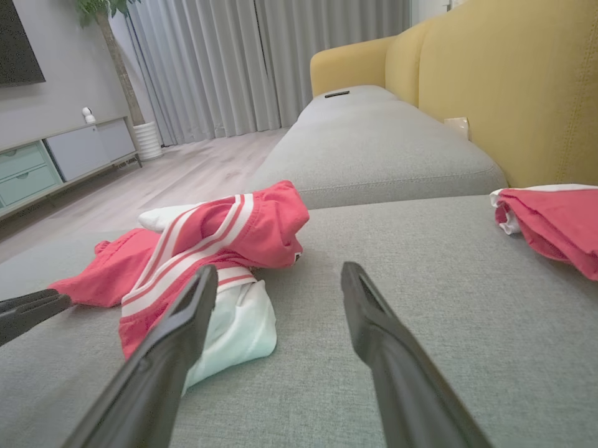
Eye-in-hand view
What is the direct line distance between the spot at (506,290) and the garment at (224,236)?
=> 8.5 in.
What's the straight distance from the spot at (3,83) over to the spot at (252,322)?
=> 117.0 in.
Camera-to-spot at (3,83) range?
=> 80.2 in.
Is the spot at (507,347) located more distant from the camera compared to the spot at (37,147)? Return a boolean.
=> False
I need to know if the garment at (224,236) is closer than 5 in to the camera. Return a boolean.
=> False
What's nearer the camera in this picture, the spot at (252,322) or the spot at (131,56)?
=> The spot at (252,322).
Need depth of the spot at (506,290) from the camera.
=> 9.3 in.
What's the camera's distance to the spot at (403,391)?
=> 2.5 in.
